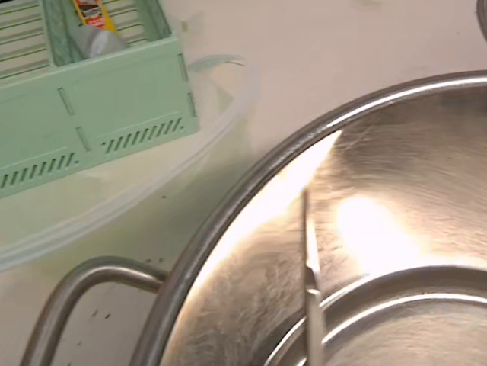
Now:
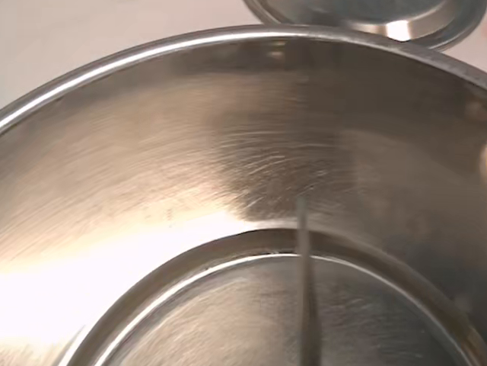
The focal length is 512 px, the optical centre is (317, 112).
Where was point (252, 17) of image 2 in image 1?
out of view
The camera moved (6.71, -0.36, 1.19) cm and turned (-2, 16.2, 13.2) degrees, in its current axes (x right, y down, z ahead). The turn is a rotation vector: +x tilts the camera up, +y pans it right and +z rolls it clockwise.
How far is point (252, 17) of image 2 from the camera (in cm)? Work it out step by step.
In image 1: out of view, so can't triangulate
Depth: about 48.4 cm
